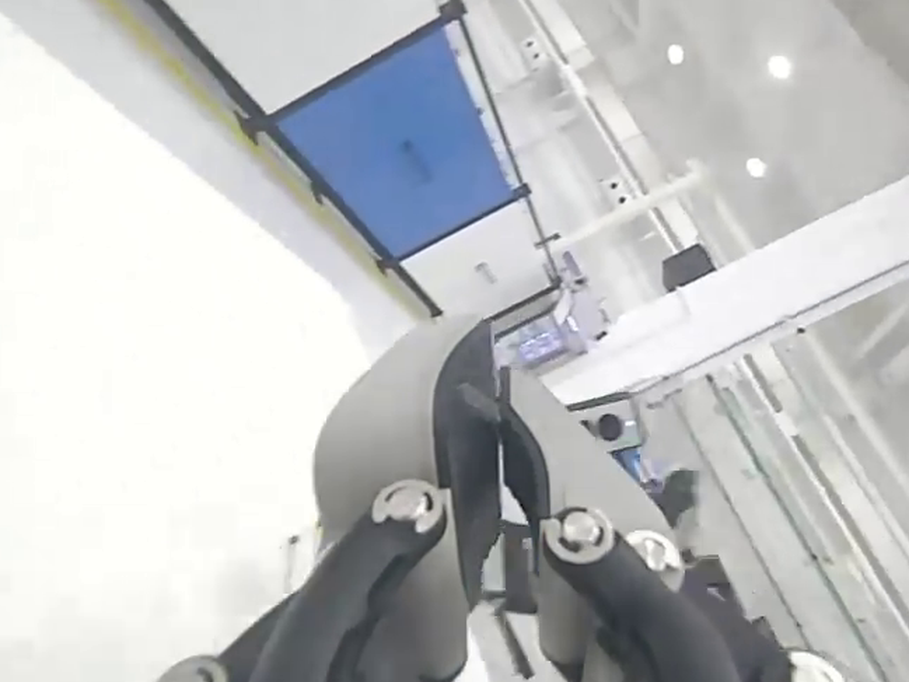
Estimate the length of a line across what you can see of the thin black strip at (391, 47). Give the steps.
True size ~ 73.9 cm
Opposite edges: (269, 121), (462, 5)
Size in the image = sqrt((462 - 269)**2 + (121 - 5)**2) = 225 px
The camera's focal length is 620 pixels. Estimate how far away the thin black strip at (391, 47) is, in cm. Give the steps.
Depth = focal length * true size / size in the image = 620 * 73.9 / 225 = 203.6 cm
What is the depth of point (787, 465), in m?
4.619
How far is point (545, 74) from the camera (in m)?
4.905
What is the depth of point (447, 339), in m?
0.119
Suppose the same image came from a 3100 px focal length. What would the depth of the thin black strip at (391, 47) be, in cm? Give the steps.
Depth = focal length * true size / size in the image = 3100 * 73.9 / 225 = 1018.2 cm
